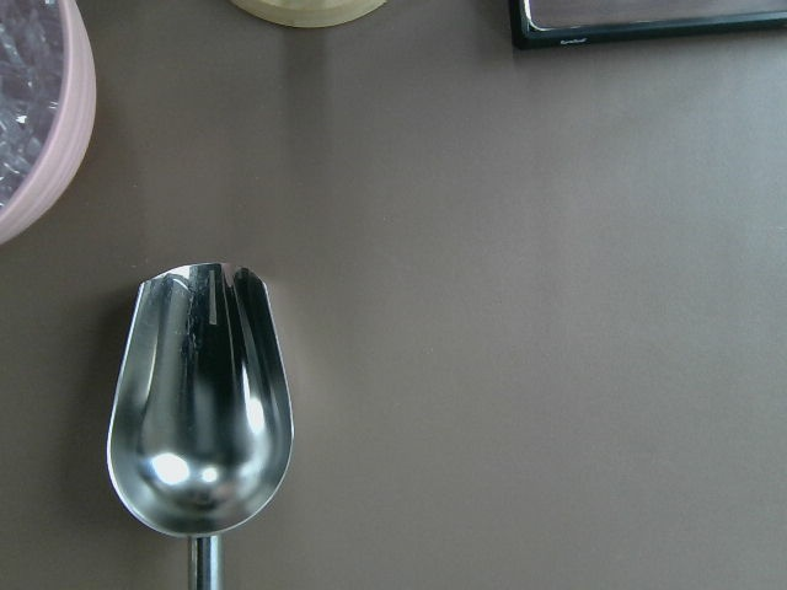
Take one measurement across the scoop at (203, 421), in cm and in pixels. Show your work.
Physical size ~ 14.9 cm
Edges: (182, 536), (232, 265)
Size in pixels = sqrt((232 - 182)**2 + (536 - 265)**2) = 276 px
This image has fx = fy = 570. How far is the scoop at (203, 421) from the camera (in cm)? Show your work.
Distance = focal length * physical size / size in pixels = 570 * 14.9 / 276 = 30.8 cm
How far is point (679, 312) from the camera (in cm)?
35.8
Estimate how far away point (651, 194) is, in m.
0.355
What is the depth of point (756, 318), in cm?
36.1
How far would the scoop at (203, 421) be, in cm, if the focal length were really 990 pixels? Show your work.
Distance = focal length * physical size / size in pixels = 990 * 14.9 / 276 = 53.4 cm
